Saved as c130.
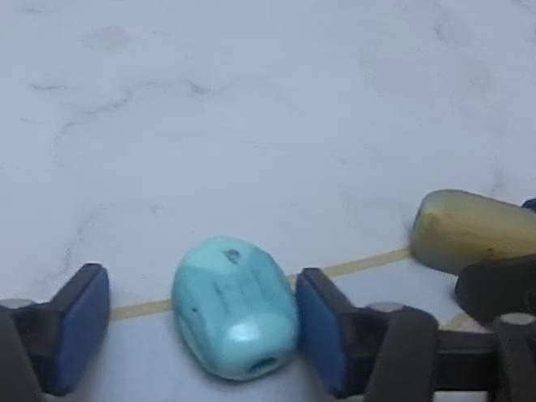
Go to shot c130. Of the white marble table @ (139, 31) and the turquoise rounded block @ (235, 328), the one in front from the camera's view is the turquoise rounded block.
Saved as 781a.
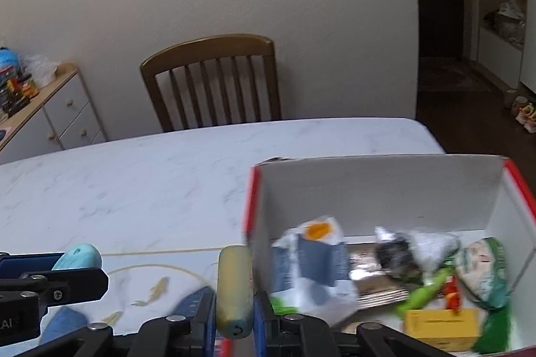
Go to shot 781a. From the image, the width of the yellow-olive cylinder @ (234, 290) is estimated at 0.6 in.
